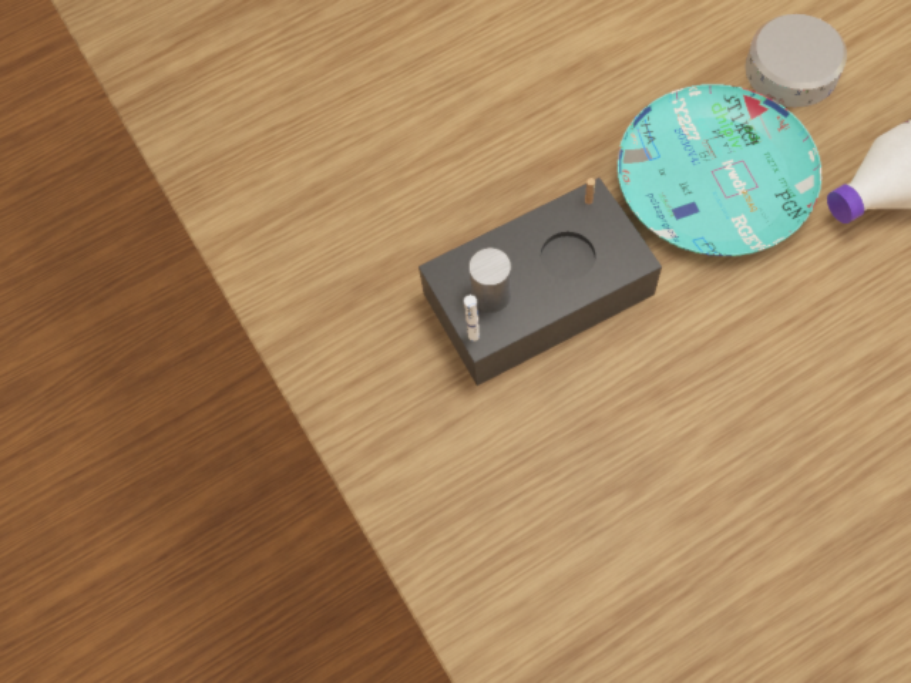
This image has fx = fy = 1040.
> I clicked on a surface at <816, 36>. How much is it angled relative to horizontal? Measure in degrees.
Roughly 0°.
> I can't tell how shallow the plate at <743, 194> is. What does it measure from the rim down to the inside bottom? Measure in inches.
Roughly 0.7in.
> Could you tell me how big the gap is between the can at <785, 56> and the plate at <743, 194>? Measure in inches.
Roughly 0.4in.
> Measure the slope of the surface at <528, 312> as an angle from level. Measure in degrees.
Roughly 0°.
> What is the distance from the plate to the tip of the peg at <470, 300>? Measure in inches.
Roughly 2.5in.
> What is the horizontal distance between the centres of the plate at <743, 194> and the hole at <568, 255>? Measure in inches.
Roughly 6.7in.
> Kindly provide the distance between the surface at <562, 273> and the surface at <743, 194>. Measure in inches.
Roughly 7.6in.
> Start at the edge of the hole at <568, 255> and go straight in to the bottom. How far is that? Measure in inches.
Roughly 0.3in.
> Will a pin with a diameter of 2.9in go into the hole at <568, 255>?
No.
